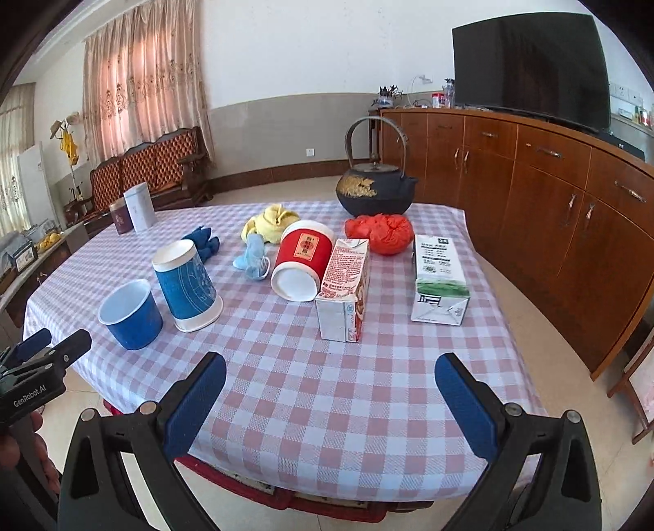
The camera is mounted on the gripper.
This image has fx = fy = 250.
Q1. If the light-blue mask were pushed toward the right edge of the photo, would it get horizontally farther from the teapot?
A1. no

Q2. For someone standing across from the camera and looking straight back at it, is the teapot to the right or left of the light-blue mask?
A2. left

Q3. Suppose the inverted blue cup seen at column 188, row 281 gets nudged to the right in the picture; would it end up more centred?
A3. yes

